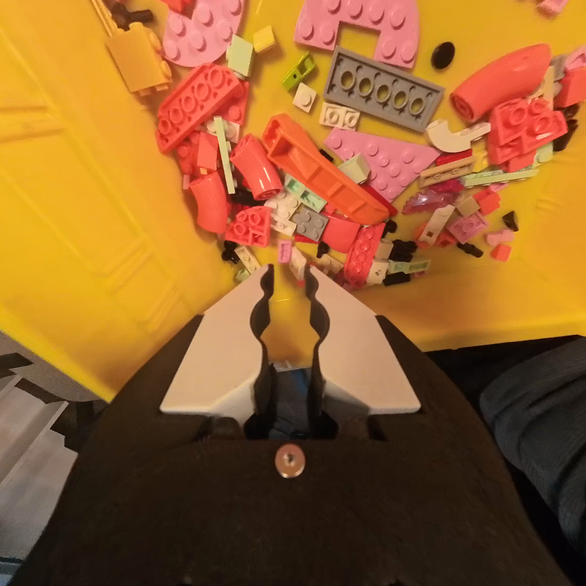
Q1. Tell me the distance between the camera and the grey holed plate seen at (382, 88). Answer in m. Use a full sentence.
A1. Looking through the camera, the grey holed plate seen at (382, 88) is about 0.104 m away.

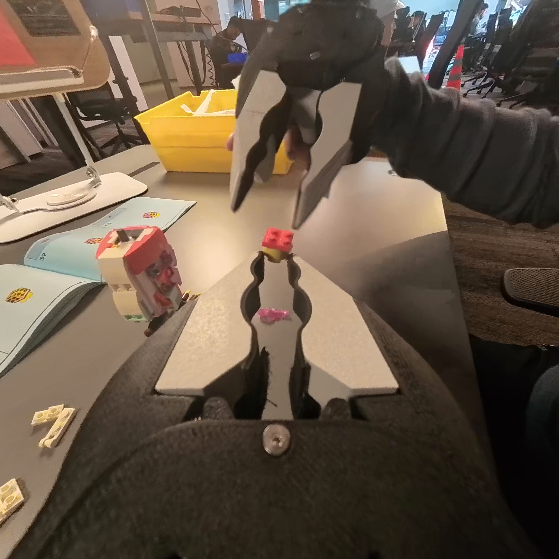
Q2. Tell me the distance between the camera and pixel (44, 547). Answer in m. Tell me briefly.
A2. Looking through the camera, pixel (44, 547) is about 0.039 m away.

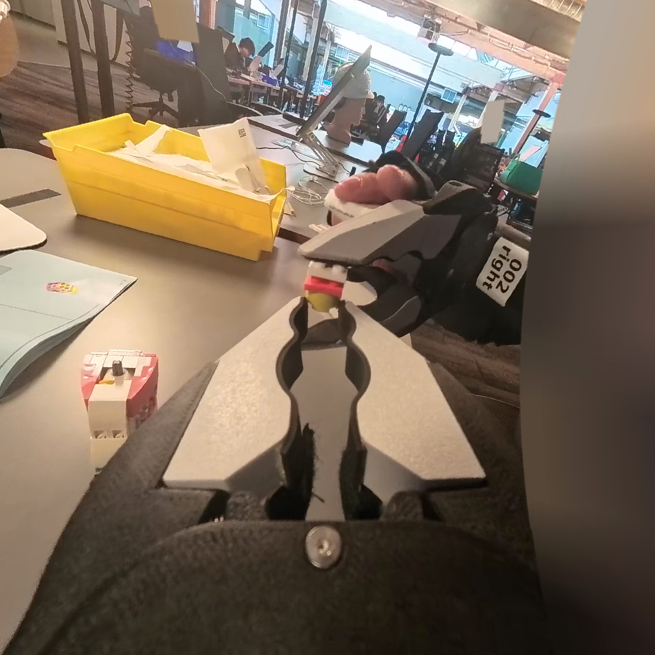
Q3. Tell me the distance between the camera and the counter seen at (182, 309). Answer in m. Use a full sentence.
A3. Looking through the camera, the counter seen at (182, 309) is about 0.363 m away.

